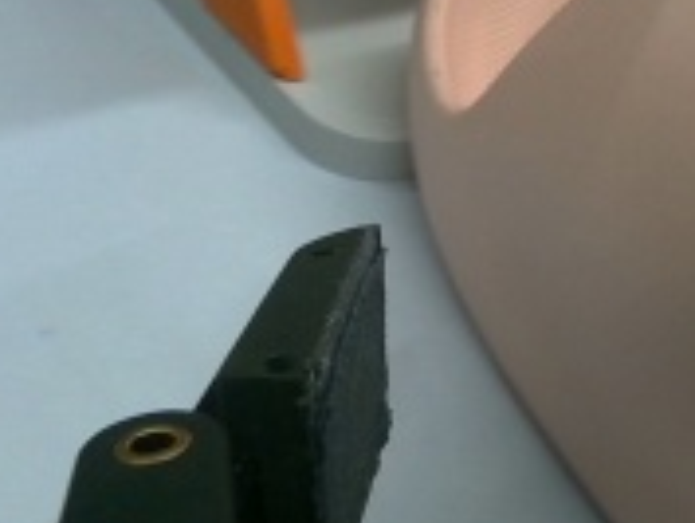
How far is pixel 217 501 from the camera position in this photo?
0.211 ft

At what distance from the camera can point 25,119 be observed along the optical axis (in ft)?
0.660

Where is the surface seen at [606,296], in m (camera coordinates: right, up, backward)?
(0.030, -0.004, -0.095)

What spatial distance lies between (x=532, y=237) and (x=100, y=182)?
108mm

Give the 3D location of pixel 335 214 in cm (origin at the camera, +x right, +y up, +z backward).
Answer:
(-0.2, 1.0, -18.8)

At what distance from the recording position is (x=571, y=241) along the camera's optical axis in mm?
100

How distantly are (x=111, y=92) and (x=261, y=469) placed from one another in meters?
0.155

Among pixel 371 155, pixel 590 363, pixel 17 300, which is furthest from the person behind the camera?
pixel 371 155

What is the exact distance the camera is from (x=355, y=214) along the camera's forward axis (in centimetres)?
18.9

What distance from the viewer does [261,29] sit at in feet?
0.646

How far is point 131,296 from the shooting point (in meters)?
0.168

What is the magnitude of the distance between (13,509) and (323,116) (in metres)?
0.100

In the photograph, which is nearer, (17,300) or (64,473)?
(64,473)

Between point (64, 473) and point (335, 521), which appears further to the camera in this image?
point (64, 473)

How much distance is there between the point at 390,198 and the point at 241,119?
0.042 m

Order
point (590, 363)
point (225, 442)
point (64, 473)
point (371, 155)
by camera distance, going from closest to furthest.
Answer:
point (225, 442)
point (590, 363)
point (64, 473)
point (371, 155)

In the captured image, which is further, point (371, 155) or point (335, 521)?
point (371, 155)

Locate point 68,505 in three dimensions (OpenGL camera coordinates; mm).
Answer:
(-19, -17, -65)

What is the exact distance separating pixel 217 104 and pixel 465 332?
86 millimetres

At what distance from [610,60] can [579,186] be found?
0.050 ft

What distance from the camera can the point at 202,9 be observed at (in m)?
0.220

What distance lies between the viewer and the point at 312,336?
0.079 meters

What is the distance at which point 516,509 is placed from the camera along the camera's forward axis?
14.2 cm
